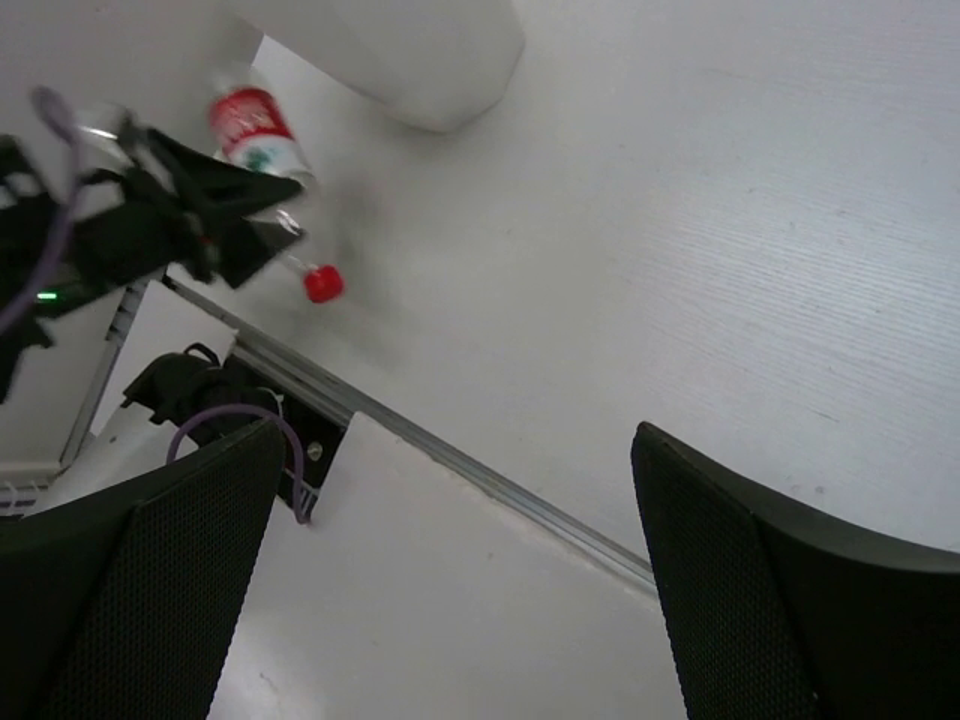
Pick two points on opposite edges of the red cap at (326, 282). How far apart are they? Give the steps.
True span ≈ 3.1 cm
Endpoints: (306, 293), (340, 276)
Apparent span = √((340 - 306)² + (293 - 276)²) = 38 px
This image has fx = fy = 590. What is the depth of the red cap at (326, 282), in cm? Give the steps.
Depth = focal length · true span / apparent span = 590 · 3.1 / 38 = 48.1 cm
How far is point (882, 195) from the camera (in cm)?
41.1
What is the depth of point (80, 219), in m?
0.415
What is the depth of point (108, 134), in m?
0.452
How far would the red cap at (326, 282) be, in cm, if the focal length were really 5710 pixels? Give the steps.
Depth = focal length · true span / apparent span = 5710 · 3.1 / 38 = 465.8 cm
